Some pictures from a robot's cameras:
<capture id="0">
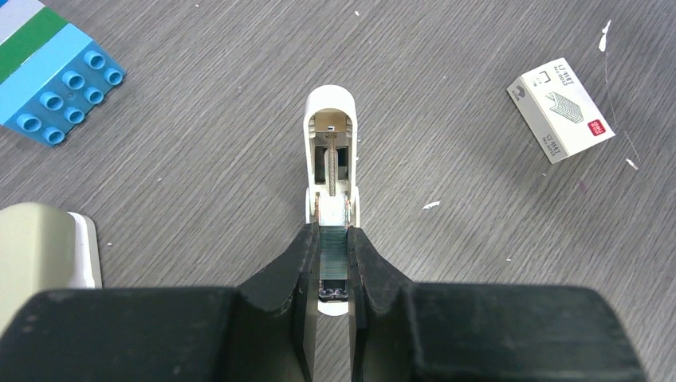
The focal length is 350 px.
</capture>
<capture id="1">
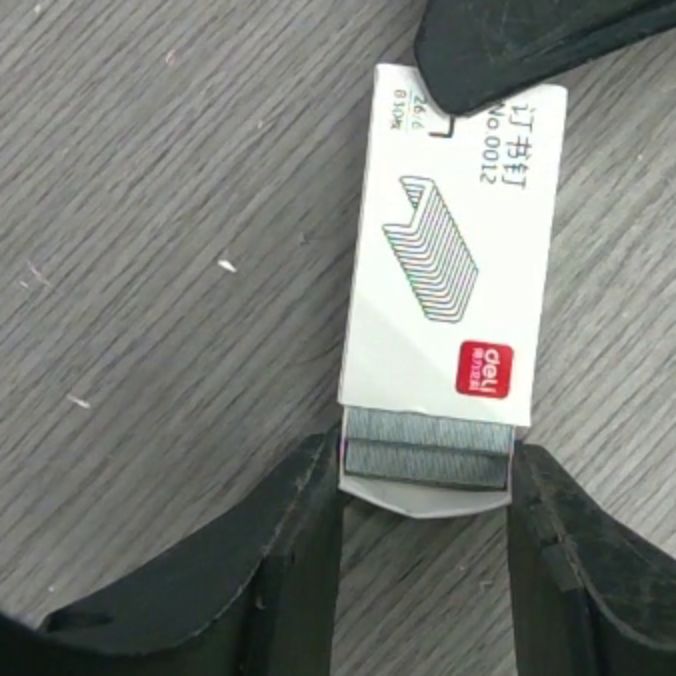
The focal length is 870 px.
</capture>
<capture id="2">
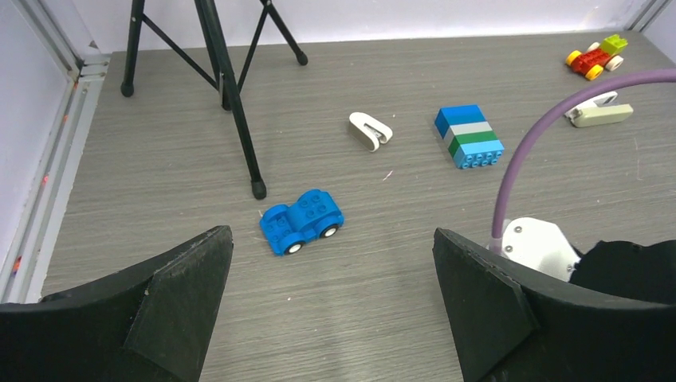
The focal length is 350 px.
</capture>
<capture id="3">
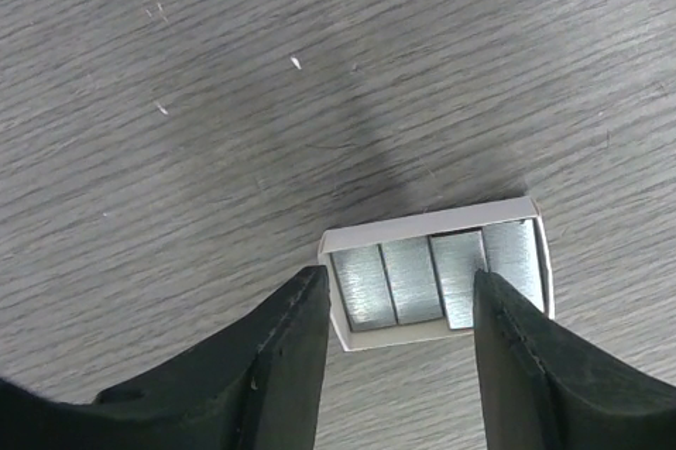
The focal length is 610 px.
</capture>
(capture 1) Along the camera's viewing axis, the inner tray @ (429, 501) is five inches out.
